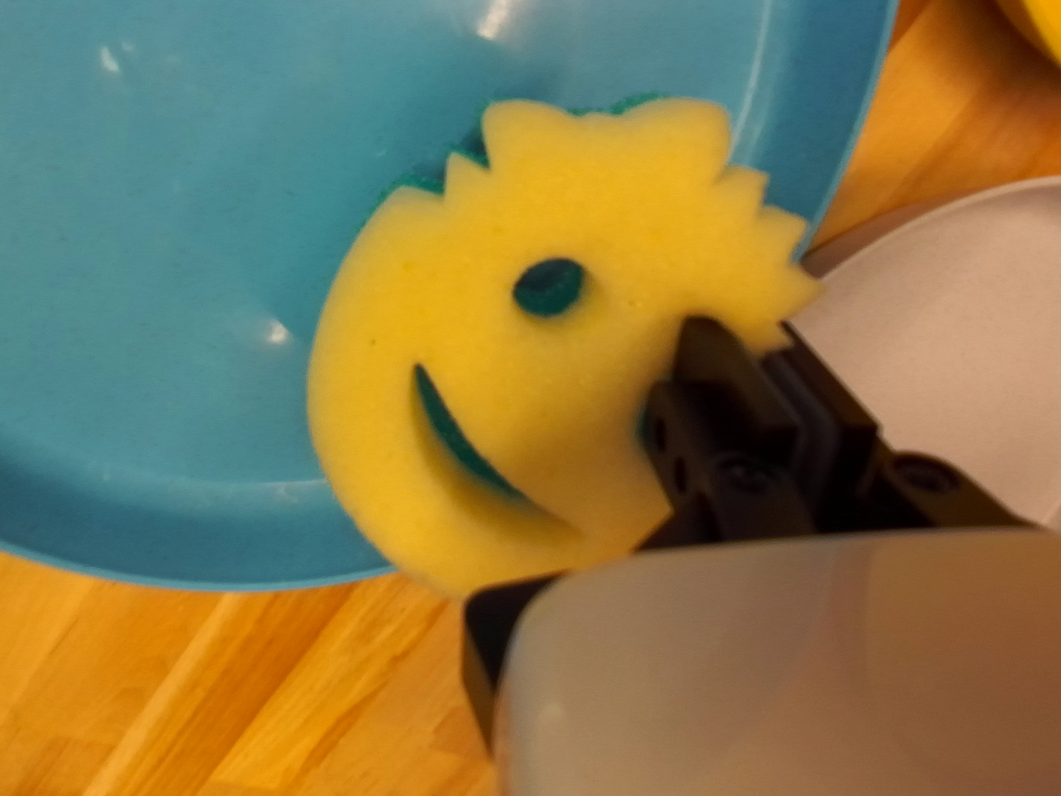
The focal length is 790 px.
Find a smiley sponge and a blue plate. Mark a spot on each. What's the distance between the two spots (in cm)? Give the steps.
Smiley sponge: pixel (438, 371), depth ≈ 14.8 cm
Blue plate: pixel (47, 186), depth ≈ 16.0 cm
Gap in the image plane ≈ 8.8 cm
Depth gap = 16.0 - 14.8 = 1.2 cm
Total distance = √(gap in the image plane² + depth gap²) = √(8.8² + 1.2²) = 8.9 cm
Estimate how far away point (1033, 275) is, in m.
0.262
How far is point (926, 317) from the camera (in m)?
0.256
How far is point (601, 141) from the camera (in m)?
0.133
